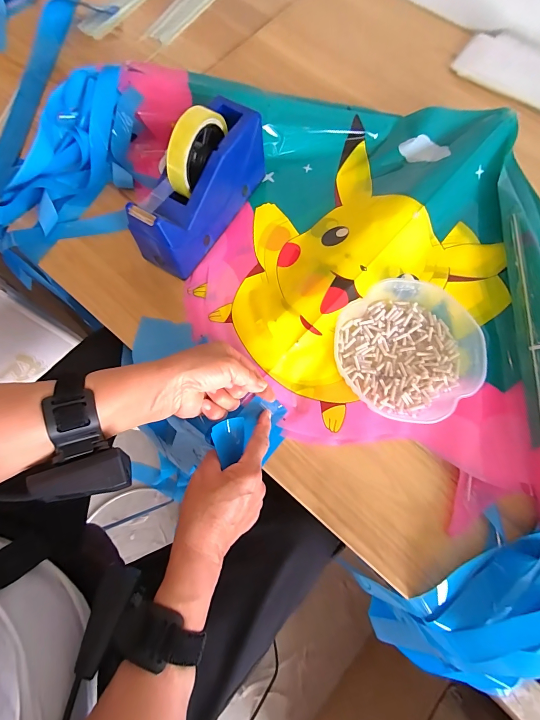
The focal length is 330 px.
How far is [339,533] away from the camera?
354mm

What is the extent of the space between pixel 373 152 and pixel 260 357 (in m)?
0.354

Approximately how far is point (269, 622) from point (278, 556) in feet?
0.198

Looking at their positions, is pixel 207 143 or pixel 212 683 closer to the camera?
pixel 212 683

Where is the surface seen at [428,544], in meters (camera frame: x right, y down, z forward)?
(0.166, 0.192, 0.349)

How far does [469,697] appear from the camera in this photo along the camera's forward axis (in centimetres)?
50.6

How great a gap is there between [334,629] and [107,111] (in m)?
1.070

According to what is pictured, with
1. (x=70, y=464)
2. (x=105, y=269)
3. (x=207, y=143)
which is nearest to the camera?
(x=70, y=464)

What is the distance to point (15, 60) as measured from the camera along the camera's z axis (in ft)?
1.953

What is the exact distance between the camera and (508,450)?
0.376 meters

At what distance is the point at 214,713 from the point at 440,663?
0.763 feet

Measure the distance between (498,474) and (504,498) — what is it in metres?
0.025

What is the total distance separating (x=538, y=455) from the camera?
373 millimetres

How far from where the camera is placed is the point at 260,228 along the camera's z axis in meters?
0.461

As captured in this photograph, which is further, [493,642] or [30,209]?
[30,209]

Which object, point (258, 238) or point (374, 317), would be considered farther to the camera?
point (258, 238)

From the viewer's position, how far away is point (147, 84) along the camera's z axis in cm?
44.7

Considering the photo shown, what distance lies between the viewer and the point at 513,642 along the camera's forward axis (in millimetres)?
300

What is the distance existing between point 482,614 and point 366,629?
566 mm

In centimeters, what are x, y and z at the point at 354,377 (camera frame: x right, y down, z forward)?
(9.8, 2.0, 38.7)

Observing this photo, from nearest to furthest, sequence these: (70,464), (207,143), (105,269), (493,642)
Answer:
(70,464) → (493,642) → (207,143) → (105,269)

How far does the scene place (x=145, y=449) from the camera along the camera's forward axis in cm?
88.4

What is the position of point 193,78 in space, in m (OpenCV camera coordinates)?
(-0.105, -0.387, 0.459)
